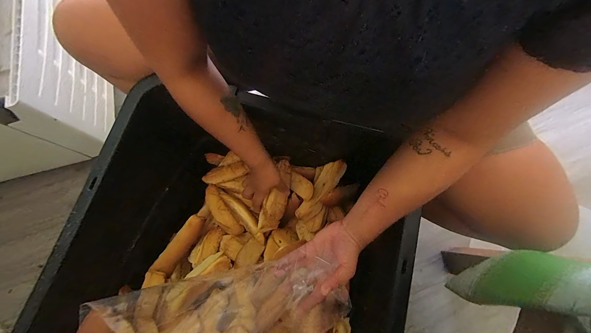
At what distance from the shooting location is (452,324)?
2.086 ft

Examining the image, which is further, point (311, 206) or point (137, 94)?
point (311, 206)

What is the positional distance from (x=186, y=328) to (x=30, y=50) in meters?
0.634

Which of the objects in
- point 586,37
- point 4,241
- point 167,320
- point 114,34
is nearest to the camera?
point 586,37

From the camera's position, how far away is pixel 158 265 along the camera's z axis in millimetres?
506

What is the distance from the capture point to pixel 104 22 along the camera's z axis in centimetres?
36.7

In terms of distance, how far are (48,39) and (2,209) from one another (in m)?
0.542

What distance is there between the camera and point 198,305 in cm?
46.7

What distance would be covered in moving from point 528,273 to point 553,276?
0.070 feet

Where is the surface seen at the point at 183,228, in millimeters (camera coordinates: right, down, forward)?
(-232, 129, 522)

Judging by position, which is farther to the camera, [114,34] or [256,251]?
[256,251]

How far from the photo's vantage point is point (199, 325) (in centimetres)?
45.0

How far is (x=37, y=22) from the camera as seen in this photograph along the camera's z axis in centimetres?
55.1

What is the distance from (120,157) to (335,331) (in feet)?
1.450

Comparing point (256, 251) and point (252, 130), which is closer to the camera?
point (252, 130)

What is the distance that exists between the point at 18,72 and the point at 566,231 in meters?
0.948

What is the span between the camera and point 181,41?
0.258 metres

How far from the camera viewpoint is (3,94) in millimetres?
471

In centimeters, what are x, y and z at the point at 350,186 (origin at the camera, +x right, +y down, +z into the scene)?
(11.7, 4.2, 54.1)

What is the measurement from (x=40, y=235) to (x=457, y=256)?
1.123 m

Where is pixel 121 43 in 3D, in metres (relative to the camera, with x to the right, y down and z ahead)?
(-0.269, -0.190, 0.389)

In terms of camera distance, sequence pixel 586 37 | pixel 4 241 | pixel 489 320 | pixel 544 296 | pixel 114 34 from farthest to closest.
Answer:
pixel 4 241
pixel 489 320
pixel 114 34
pixel 544 296
pixel 586 37

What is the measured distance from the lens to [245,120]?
390 millimetres
